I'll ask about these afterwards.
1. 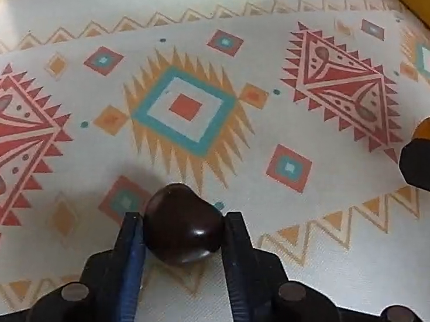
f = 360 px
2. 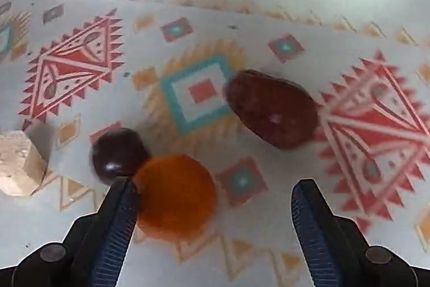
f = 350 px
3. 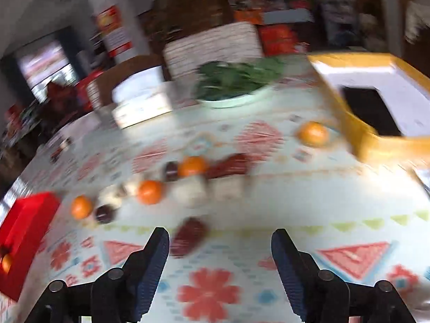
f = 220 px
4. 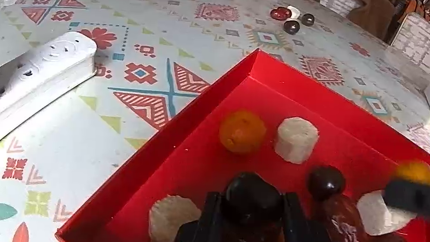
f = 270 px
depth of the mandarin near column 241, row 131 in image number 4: 18.5 cm.
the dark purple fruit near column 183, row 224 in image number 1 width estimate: 2.8 cm.
